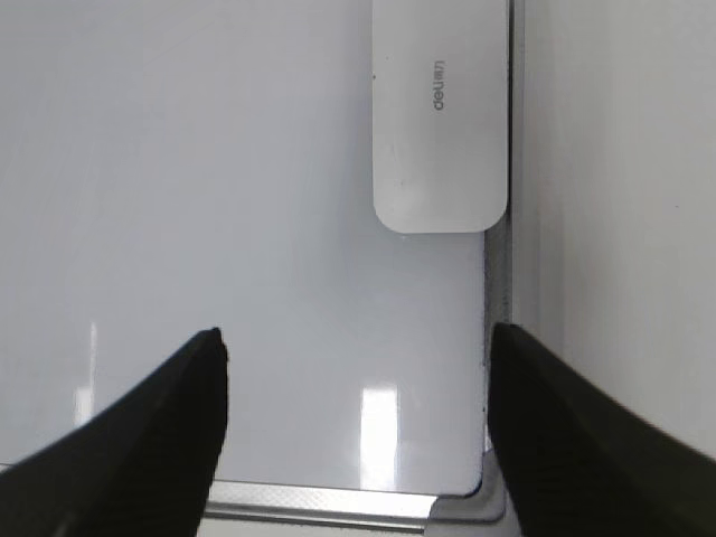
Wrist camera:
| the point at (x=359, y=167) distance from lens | 29 centimeters |
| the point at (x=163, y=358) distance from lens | 29 centimeters |
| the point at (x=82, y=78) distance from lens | 31 centimeters |
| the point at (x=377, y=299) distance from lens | 28 centimeters |
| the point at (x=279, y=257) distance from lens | 29 centimeters |
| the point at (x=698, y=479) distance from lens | 7 centimeters |
